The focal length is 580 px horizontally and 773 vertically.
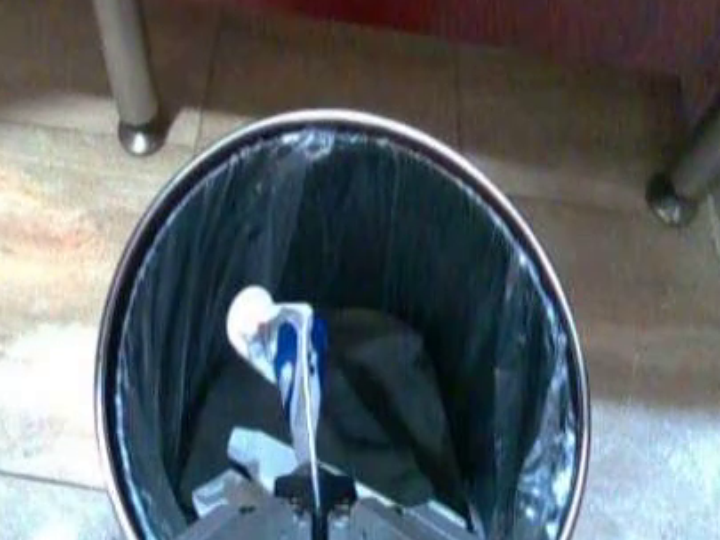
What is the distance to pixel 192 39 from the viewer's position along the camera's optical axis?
0.709m

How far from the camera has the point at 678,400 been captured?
0.626m

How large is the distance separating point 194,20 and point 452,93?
1.082 ft

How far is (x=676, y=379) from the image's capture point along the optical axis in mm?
636

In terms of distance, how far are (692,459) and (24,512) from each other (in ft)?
2.056

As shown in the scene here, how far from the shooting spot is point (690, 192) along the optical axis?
27.28 inches

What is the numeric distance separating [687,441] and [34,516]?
2.025ft

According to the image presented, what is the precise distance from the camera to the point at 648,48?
48.2 centimetres

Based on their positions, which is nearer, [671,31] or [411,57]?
[671,31]

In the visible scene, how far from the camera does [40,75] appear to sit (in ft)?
2.138

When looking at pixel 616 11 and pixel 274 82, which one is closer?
pixel 616 11

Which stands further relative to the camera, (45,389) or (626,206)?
(626,206)

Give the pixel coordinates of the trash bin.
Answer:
(121,331)

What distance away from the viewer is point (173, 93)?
674 millimetres

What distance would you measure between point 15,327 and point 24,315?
0.012 metres

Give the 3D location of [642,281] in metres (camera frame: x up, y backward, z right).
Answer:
(-0.011, -0.680, 0.304)

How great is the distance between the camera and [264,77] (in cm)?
70.7

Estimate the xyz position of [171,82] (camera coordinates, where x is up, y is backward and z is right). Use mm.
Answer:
(169, -679, -227)
